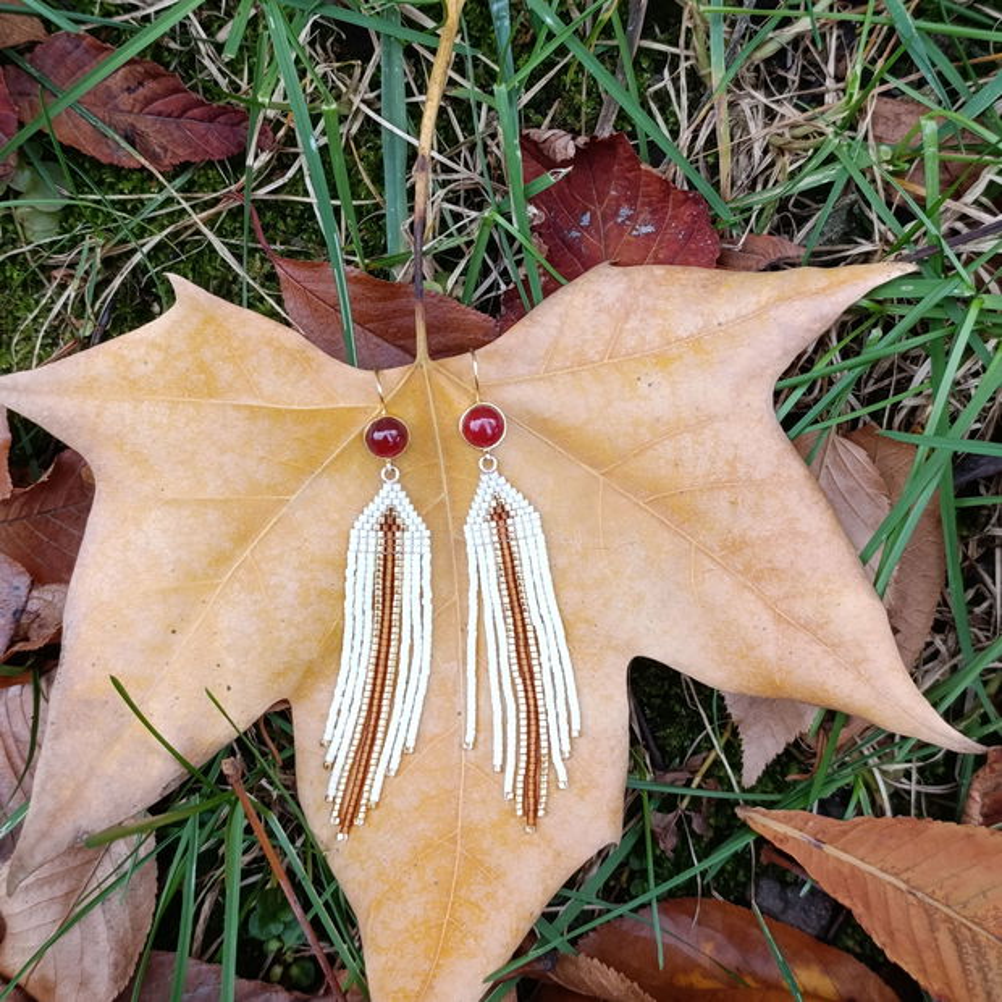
d(the beaded fringe earring at 514,631, pixel 556,333) - 5.1 cm
Euclidean distance pixel 555,547 to pixel 791,783 - 7.2 cm
the beaded fringe earring at 514,631 depth from viewpoint - 24.6 cm
pixel 555,547 camera range - 24.8 cm
pixel 556,333 distance from lens - 24.1 cm
pixel 401,553 range from camera - 24.7 cm
